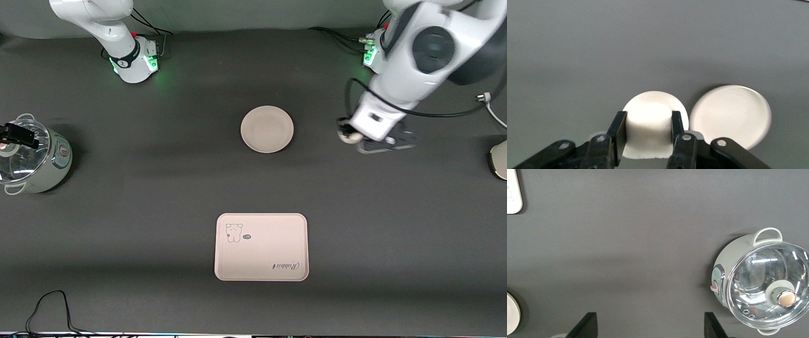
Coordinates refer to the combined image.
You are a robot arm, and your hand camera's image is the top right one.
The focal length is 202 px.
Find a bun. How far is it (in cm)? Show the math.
Pixel: (650, 110)
Endpoints: (655, 91), (655, 158)
Size in the image = 158 - 91 = 67 px
Physical size ≈ 5.1 cm
Depth = focal length * physical size / size in the image = 202 * 5.1 / 67 = 15.4 cm
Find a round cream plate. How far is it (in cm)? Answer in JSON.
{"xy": [730, 115], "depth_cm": 52.3}
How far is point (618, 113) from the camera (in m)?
0.155
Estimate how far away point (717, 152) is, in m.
0.105
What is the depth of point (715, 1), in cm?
45.0
